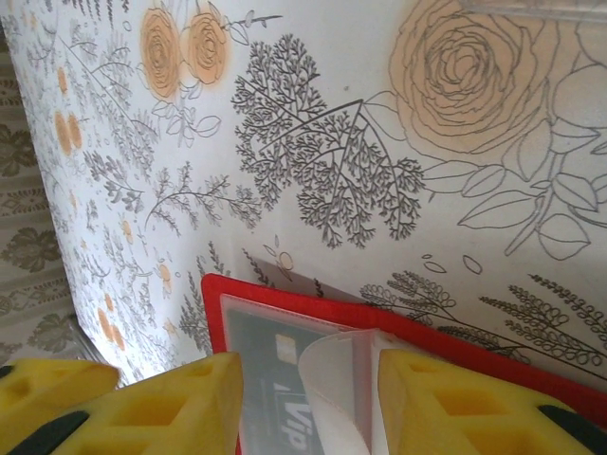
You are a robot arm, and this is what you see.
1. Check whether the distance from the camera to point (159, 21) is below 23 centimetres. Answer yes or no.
yes
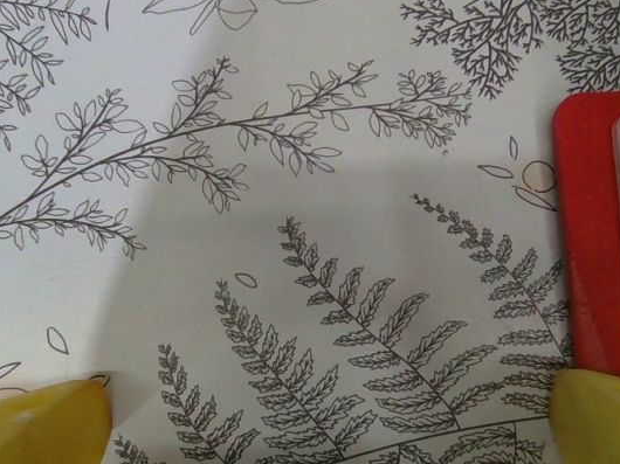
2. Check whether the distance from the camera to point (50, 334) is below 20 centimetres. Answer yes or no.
yes
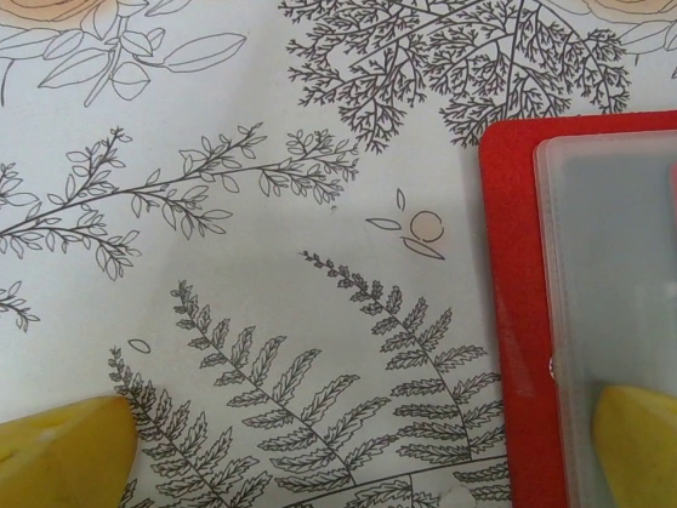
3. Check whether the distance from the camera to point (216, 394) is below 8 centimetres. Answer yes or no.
no
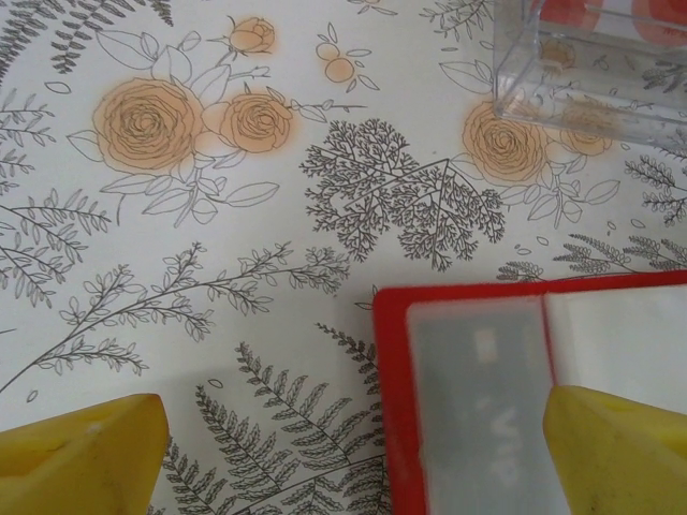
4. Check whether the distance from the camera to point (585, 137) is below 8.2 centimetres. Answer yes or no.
no
